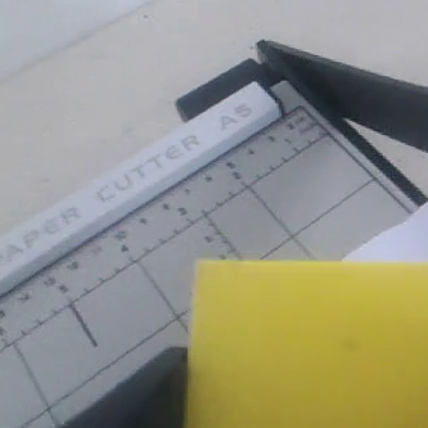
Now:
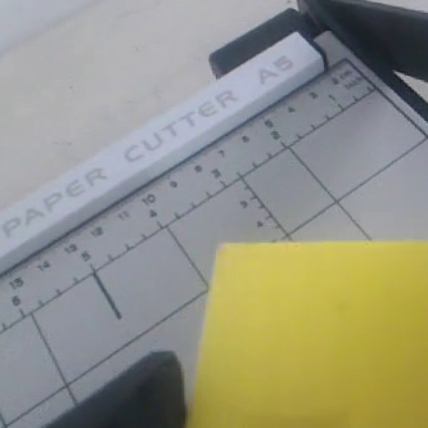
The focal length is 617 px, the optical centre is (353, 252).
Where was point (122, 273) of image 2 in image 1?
[97, 304]
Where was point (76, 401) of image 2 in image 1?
[56, 422]
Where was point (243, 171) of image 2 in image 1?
[207, 209]
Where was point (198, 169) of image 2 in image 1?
[166, 207]
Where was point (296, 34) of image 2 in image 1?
[254, 83]
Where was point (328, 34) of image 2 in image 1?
[284, 83]
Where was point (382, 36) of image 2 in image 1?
[331, 87]
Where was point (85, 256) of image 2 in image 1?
[62, 289]
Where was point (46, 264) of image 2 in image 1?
[27, 296]
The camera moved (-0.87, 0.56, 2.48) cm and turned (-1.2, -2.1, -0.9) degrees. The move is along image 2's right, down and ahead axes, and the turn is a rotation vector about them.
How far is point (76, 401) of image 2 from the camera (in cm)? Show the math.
Same point in image 1: (56, 422)
Lens distortion: small
With the camera's turn undone = (56, 422) rotated by (1.2, 2.1, 0.9) degrees = (82, 401)
Shift in x = 82 - 76 = 6 px, too small to triangulate
Depth ≈ 18.6 cm
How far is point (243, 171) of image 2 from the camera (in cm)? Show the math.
Same point in image 1: (207, 209)
Lens distortion: small
With the camera's turn undone = (207, 209) rotated by (1.2, 2.1, 0.9) degrees = (231, 194)
Shift in y = 194 - 171 = 23 px
Pixels from centre = 194 - 252 = -58 px
Depth = (focal length · move down - pixels from centre · move ahead) / shift = (617 · 0.56 - (-58) · 2.48) / 23 = (345.52 - (-143.84)) / 23 = 489.36 / 23 = 21.3 cm
